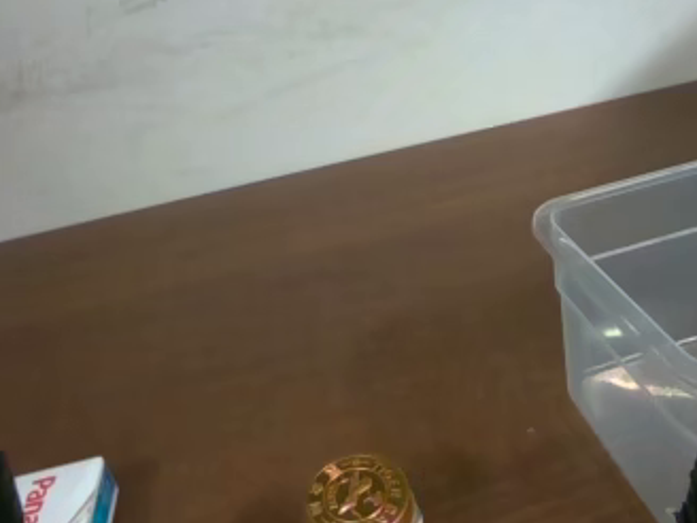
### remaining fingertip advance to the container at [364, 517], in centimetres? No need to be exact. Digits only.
10

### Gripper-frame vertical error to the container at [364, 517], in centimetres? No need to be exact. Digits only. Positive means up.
-12

